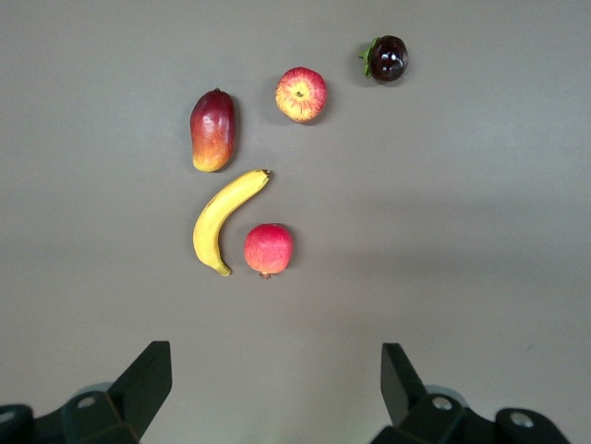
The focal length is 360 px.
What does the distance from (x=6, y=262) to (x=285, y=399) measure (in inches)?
22.10

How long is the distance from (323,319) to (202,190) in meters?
0.30

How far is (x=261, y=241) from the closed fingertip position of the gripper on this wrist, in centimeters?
37.9

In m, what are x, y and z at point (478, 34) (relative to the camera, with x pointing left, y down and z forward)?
(-0.272, -0.288, 0.535)

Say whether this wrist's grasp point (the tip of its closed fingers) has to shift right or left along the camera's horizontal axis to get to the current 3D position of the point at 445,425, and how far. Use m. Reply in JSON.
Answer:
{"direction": "right", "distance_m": 0.050}

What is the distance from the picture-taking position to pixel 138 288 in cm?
63.2

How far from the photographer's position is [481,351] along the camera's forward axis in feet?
2.05

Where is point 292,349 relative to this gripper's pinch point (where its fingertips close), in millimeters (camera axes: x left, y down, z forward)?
(1, 158, 476)

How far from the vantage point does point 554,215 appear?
1.886 feet

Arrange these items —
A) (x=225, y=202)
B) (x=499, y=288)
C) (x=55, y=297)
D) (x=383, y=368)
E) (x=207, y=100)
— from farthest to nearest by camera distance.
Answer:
1. (x=55, y=297)
2. (x=499, y=288)
3. (x=225, y=202)
4. (x=207, y=100)
5. (x=383, y=368)

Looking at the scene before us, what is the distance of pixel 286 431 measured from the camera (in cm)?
67.1

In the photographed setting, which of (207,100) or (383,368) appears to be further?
(207,100)

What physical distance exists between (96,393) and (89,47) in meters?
0.63

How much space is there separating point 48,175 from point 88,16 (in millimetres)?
265

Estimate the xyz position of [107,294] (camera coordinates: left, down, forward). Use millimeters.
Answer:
(342, 123, 637)

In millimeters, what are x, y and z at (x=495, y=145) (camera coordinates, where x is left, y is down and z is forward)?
(-311, -127, 561)

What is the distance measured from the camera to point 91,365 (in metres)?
0.66

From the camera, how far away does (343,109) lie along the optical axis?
563 mm

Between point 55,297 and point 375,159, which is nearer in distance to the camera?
point 375,159

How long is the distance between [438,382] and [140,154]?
0.65 m

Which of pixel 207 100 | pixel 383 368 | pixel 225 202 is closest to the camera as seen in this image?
pixel 383 368

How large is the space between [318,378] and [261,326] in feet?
0.46

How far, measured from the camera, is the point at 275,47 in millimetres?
551

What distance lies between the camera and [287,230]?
23.66 inches

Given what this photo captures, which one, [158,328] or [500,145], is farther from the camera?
[158,328]

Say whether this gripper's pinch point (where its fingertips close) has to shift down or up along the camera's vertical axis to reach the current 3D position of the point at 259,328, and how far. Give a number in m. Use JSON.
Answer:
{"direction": "down", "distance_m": 0.120}

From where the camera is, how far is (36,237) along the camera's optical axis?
62.4cm
